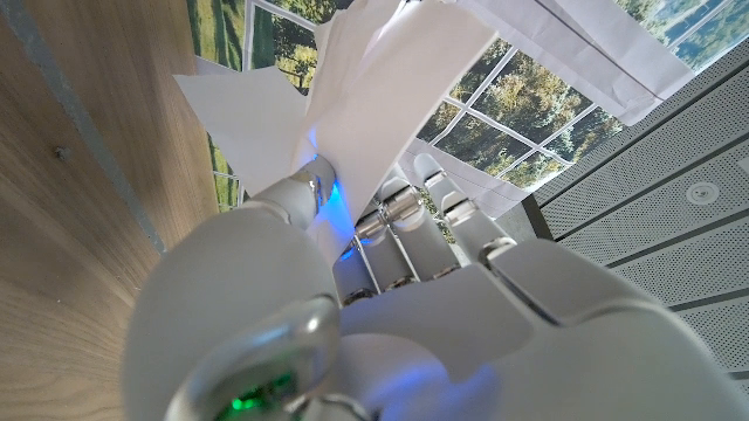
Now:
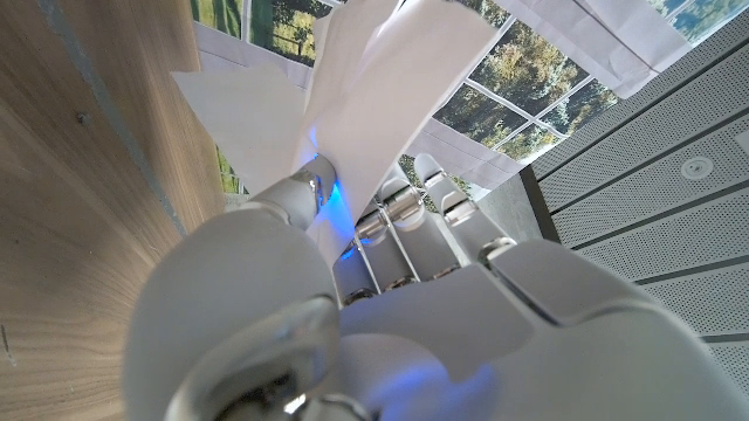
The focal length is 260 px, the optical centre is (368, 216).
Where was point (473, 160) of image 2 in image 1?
[476, 188]
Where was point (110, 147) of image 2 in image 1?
[92, 183]
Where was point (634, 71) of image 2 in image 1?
[639, 99]
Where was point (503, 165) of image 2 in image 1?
[508, 193]
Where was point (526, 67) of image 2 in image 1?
[528, 96]
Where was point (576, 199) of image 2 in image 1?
[577, 227]
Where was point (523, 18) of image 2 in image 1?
[524, 49]
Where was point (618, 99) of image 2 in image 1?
[623, 127]
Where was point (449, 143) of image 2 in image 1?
[452, 171]
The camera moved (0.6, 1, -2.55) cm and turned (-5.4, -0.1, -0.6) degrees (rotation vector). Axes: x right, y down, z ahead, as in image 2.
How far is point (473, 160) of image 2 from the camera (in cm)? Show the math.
Match in image 1: (476, 188)
Lens distortion: small
With the camera's turn undone = (476, 188) rotated by (5.4, 0.1, 0.6) degrees = (479, 164)
Shift in x = 479 - 473 = 6 px, too small to triangulate
Depth by eye ≈ 73.3 cm
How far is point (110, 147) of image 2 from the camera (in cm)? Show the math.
Match in image 1: (92, 183)
Lens distortion: small
With the camera's turn undone = (92, 183) rotated by (5.4, 0.1, 0.6) degrees = (89, 155)
Shift in x = 89 - 110 = -21 px
Pixels from centre = 89 - 368 = -279 px
Depth = (focal length * move right - pixels from centre * move ahead) / shift = (260 * 0.6 - (-279) * (-2.55)) / (-21) = (156 - 711.45) / (-21) = -555.45 / (-21) = 26.5 cm
